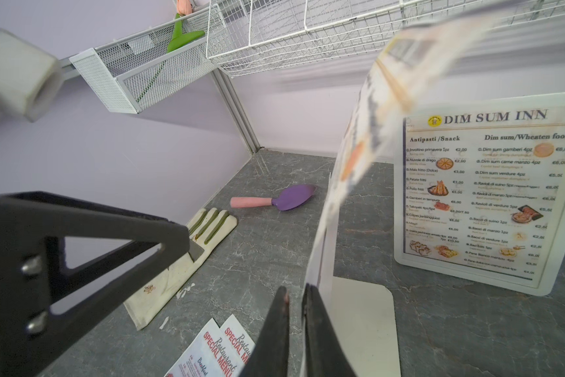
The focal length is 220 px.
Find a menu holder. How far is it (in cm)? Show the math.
Pixel: (494, 176)
Edge pixels: (500, 99), (500, 286)
Apparent size = 286 - 99 = 187 px
Real size ≈ 21.9 cm
Depth = focal length · real size / apparent size = 220 · 21.9 / 187 = 25.8 cm
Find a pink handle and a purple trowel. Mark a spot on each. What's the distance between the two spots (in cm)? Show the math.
Pink handle: at (237, 202), depth ≈ 53.2 cm
Purple trowel: at (294, 195), depth ≈ 52.3 cm
Difference across the image ≈ 13.8 cm
Depth difference = 53.2 - 52.3 = 0.9 cm
Straight-line distance = √(difference across the image² + depth difference²) = √(13.8² + 0.9²) = 13.8 cm
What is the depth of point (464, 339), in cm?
25.6
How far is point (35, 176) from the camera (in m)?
0.397
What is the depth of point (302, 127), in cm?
62.6
